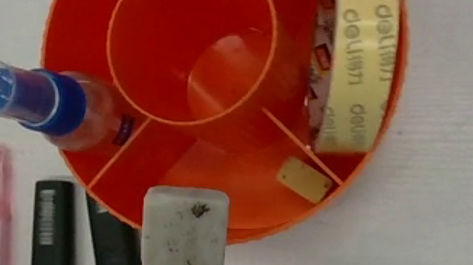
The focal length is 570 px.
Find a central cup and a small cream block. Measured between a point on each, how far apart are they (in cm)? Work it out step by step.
Central cup: pixel (193, 36), depth ≈ 26.0 cm
Small cream block: pixel (303, 178), depth ≈ 24.4 cm
Gap in the image plane ≈ 8.1 cm
Depth gap = 26.0 - 24.4 = 1.6 cm
Distance = sqrt(gap in the image plane^2 + depth gap^2) = sqrt(8.1^2 + 1.6^2) = 8.3 cm
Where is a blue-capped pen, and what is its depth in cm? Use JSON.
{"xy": [39, 102], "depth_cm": 18.8}
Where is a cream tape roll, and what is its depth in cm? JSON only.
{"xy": [360, 44], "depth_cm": 16.9}
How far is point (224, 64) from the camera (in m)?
0.284
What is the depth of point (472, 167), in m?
0.281
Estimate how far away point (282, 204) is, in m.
0.274
